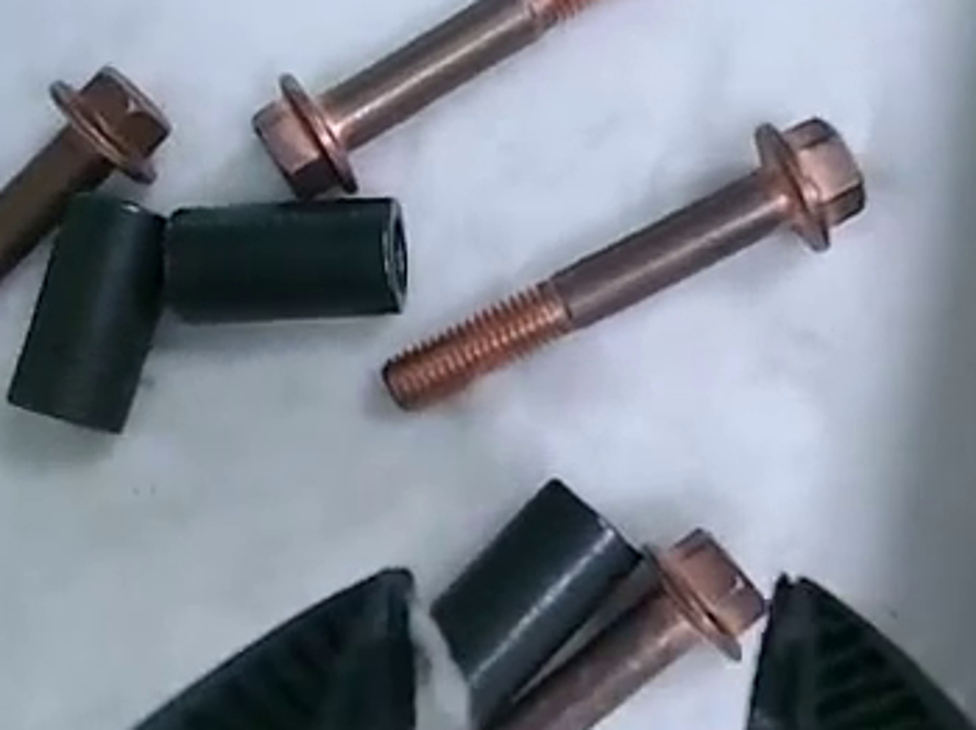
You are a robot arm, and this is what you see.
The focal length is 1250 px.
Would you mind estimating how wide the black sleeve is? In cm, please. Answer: 1.7
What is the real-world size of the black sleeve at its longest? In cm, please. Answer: 2.8
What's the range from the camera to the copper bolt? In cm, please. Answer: 17.4
